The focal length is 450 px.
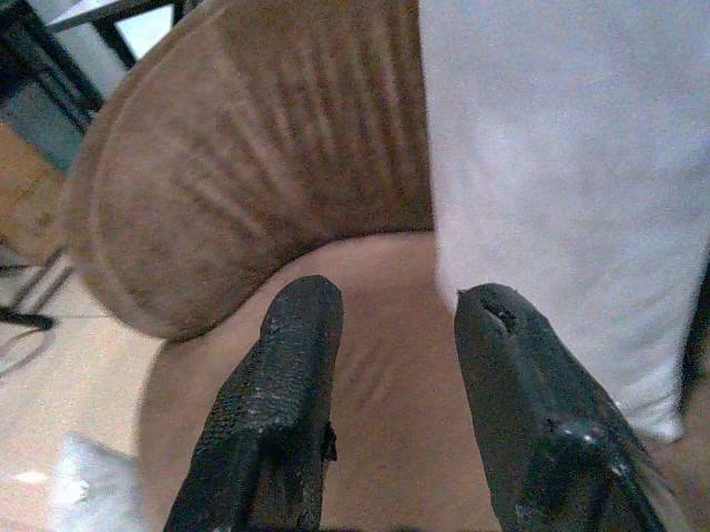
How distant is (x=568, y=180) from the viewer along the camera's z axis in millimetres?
276

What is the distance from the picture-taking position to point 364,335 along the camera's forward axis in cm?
54.7

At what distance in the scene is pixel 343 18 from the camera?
1.755ft

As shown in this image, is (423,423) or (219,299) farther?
(219,299)

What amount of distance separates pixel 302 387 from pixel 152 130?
1.960 ft

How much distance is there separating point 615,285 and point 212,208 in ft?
1.615

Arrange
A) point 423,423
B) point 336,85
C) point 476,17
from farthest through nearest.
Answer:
point 336,85
point 423,423
point 476,17

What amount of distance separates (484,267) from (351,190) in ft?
0.984

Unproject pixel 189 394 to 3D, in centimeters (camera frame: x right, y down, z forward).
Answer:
(-22.1, 16.7, 58.6)

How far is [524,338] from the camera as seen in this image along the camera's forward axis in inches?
2.87

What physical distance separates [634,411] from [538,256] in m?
0.184

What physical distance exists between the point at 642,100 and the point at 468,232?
164 mm

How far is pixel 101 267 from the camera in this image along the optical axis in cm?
56.5

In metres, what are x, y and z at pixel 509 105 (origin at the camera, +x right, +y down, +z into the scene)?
(0.094, -0.100, 0.279)

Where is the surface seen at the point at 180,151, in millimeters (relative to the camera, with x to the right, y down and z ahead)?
(-231, -149, 581)

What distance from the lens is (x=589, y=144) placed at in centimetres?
25.7

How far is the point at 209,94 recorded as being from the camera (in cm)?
58.1

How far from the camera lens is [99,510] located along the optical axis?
0.548 meters

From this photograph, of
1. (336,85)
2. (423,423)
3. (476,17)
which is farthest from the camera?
(336,85)

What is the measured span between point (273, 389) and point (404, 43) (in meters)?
0.539

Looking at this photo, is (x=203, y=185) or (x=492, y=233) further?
(x=203, y=185)

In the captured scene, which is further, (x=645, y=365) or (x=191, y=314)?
(x=191, y=314)

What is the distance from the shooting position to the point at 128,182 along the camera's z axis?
56.1 cm
